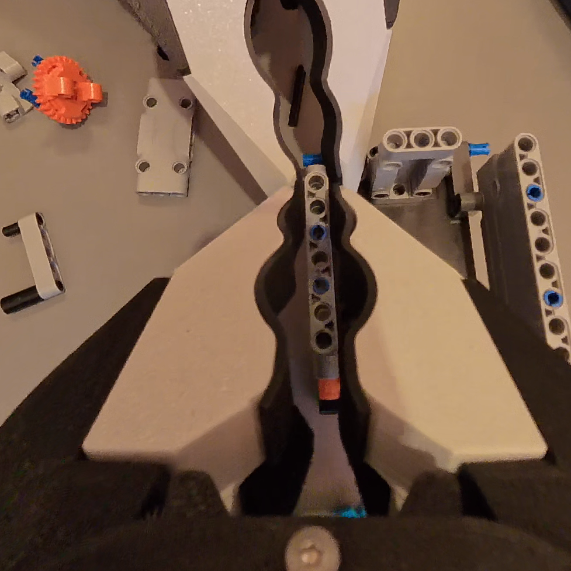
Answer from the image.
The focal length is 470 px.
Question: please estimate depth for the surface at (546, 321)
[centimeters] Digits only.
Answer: 13

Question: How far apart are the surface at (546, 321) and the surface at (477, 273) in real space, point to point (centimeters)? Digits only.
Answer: 7

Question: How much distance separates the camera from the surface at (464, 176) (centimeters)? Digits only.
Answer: 18

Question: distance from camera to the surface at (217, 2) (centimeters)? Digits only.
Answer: 13

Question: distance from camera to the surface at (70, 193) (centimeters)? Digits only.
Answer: 22

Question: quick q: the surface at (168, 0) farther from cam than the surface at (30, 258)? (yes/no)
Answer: no

